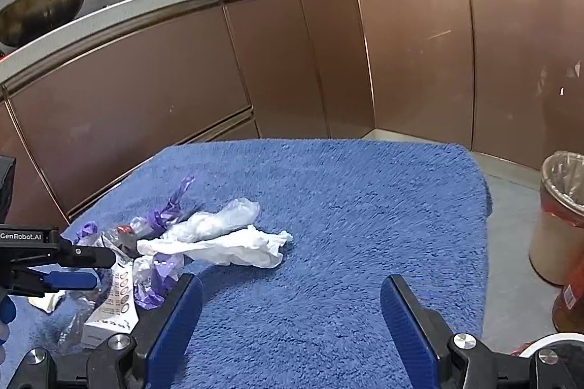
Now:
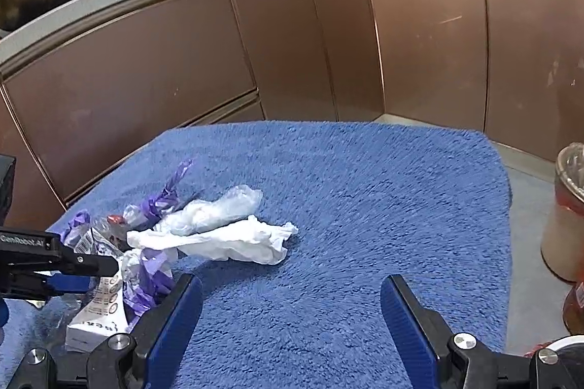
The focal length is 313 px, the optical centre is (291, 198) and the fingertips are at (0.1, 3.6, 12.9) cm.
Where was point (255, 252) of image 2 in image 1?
[254, 257]
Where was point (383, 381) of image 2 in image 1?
[369, 365]
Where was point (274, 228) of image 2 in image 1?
[271, 236]
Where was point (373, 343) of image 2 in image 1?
[360, 333]
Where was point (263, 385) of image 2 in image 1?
[264, 372]
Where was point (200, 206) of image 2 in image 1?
[203, 217]
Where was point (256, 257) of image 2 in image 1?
[255, 262]
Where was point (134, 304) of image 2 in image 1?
[145, 305]
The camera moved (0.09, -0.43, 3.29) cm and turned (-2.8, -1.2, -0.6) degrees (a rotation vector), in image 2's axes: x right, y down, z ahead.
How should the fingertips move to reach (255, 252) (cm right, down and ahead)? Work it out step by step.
Match in image 1: (254, 257)
Lens distortion: too large to triangulate
Estimated depth ≈ 24.9 cm
Right of the camera = (x - centre x) × depth / focal length = (255 - 291) × 24.9 / 313 = -2.9 cm
Down from the camera = (y - centre y) × depth / focal length = (252 - 198) × 24.9 / 313 = 4.3 cm
Offset = (right, down, depth) - fingertips = (-2.9, 4.3, 24.9) - (0.1, 3.6, 12.9) = (-3.0, 0.7, 12.0) cm
Between the fingers? no
